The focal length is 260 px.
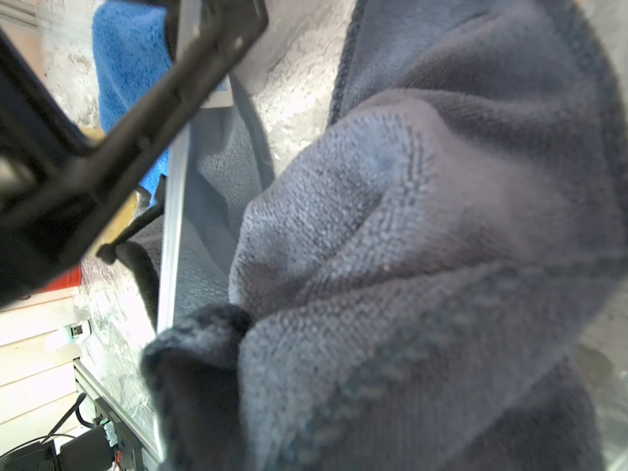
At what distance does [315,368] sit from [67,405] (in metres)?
0.847

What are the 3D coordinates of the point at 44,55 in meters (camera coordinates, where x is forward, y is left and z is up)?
(0.513, 0.532, 0.332)

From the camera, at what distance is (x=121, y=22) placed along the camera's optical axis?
0.487ft

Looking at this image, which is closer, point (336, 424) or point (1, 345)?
point (336, 424)

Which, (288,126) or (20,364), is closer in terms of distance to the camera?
(288,126)

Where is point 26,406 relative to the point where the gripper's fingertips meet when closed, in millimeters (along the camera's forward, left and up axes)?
(457, 602, -285)

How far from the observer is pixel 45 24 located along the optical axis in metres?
0.489

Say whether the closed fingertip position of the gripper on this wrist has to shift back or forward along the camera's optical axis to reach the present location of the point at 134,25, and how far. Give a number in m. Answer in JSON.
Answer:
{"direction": "forward", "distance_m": 0.049}

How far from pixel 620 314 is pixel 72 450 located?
587 mm

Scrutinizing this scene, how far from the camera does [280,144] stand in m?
0.157

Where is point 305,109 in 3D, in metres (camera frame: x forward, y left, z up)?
(0.143, 0.005, 0.065)

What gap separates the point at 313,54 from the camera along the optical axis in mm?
137

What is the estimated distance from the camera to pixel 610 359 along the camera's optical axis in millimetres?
83

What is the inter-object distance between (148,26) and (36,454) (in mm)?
506

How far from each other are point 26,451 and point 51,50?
0.604 metres

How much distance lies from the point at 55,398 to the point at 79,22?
0.702m

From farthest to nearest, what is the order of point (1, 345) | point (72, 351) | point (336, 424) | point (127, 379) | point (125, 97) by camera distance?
1. point (72, 351)
2. point (1, 345)
3. point (127, 379)
4. point (125, 97)
5. point (336, 424)

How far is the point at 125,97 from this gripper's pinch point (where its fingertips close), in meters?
0.191

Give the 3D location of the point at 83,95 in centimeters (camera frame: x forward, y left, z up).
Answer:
(38.5, 34.0, 19.3)

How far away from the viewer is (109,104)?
0.184 meters

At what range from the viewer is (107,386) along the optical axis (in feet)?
1.503

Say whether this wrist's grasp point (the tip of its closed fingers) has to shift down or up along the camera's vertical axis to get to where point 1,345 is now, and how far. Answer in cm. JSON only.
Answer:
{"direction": "down", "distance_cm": 15.8}

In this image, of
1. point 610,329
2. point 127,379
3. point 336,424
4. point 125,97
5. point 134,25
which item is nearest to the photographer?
point 336,424

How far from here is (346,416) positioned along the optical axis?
5.1 cm

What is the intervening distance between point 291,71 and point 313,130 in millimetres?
35

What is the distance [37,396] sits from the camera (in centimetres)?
56.5
